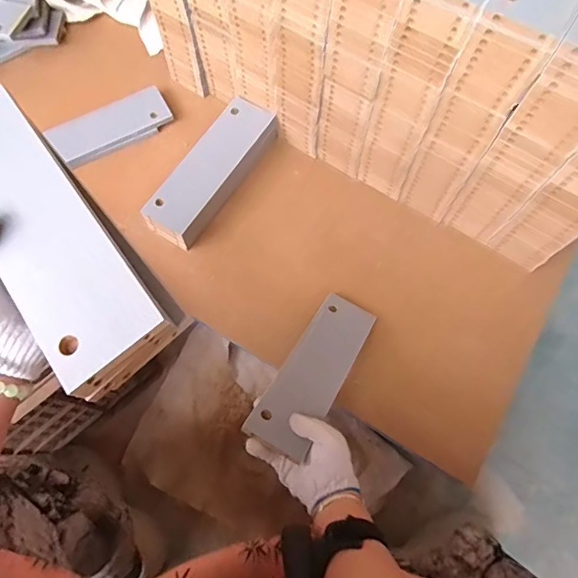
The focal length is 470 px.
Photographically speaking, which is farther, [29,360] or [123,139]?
[123,139]

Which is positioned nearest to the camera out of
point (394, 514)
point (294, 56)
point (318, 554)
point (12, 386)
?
point (12, 386)

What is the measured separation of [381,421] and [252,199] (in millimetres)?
423

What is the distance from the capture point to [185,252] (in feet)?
2.545

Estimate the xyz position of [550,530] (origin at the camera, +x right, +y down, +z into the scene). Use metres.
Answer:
(0.426, 0.393, 0.767)

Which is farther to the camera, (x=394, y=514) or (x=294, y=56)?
(x=394, y=514)

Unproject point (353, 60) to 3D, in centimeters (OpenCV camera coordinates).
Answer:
(8.5, -30.3, 62.3)

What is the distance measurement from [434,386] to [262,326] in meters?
0.284

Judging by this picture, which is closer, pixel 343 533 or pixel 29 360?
pixel 29 360

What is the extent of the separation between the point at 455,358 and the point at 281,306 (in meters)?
0.284

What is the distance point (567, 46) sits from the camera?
0.455 m

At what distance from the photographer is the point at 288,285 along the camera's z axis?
0.764 m

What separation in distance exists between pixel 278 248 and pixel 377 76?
29.7 cm

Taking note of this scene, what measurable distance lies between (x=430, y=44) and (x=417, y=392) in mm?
480

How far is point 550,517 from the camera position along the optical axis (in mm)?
774

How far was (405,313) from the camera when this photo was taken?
755 mm

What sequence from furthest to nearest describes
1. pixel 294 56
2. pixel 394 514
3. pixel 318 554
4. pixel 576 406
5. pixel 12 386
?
pixel 576 406 → pixel 394 514 → pixel 294 56 → pixel 318 554 → pixel 12 386

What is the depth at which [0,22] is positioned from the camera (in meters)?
0.913

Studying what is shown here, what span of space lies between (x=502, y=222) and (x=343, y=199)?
0.831 ft

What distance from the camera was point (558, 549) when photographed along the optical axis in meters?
0.758

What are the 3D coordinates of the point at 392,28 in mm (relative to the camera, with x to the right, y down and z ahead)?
(119, -299, 540)

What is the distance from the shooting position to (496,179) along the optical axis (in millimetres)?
646

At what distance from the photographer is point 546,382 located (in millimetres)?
845
